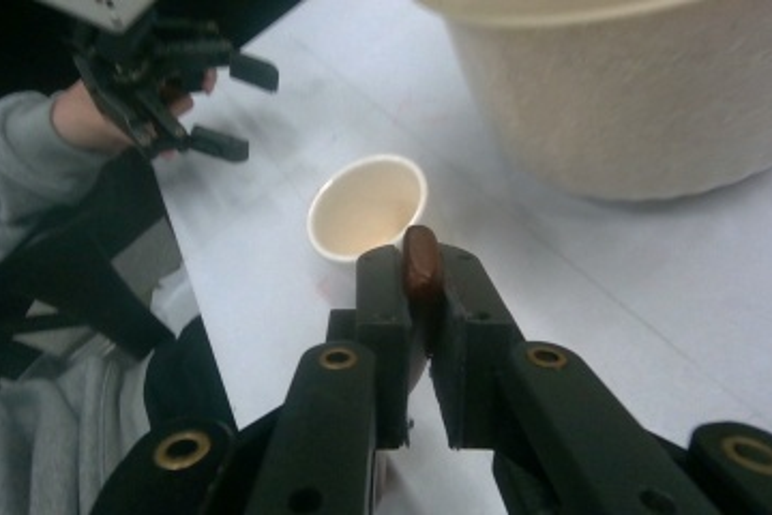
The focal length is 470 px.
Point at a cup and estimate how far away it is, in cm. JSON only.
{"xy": [367, 204], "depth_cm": 25.6}
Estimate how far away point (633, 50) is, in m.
0.151
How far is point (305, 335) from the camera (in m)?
0.286
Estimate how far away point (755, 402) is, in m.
0.177
